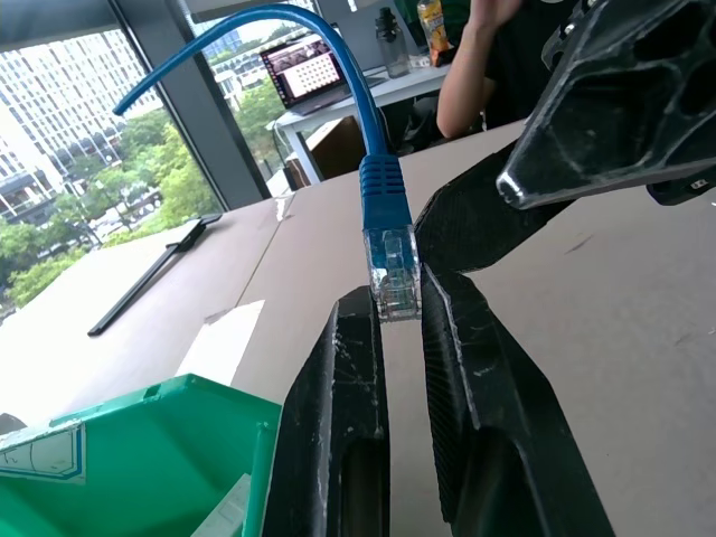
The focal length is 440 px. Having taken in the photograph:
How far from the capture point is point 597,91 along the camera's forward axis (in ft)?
0.230

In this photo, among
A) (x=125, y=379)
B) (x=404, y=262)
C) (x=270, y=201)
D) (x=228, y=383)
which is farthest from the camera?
(x=270, y=201)

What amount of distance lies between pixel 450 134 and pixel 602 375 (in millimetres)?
724

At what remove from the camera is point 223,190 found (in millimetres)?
938

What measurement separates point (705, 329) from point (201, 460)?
0.797 ft

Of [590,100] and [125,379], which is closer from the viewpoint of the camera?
[590,100]

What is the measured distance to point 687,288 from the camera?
23.1 cm

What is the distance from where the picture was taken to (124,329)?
45.9 centimetres

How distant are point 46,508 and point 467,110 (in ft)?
2.693

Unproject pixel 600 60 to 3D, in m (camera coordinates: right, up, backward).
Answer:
(0.039, 0.033, -0.069)

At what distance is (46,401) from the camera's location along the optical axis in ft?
1.282

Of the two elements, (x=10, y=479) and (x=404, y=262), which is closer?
(x=404, y=262)

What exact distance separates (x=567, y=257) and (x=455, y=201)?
0.676 feet

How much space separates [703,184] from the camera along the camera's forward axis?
8.9 cm

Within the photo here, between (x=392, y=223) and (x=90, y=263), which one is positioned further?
(x=90, y=263)

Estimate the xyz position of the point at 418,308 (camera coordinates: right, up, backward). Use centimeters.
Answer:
(1.3, -0.8, -9.5)

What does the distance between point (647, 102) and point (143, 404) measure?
19.2 centimetres

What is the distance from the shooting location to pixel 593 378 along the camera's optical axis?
20.9 cm

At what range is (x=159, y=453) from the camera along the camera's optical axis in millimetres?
192

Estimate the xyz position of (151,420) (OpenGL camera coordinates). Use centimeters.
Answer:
(-8.7, -6.3, -18.3)

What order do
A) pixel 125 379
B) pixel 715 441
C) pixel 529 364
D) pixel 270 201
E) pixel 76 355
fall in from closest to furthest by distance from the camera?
pixel 529 364
pixel 715 441
pixel 125 379
pixel 76 355
pixel 270 201

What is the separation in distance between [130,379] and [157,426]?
214 millimetres

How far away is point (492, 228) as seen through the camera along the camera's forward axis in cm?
11.4
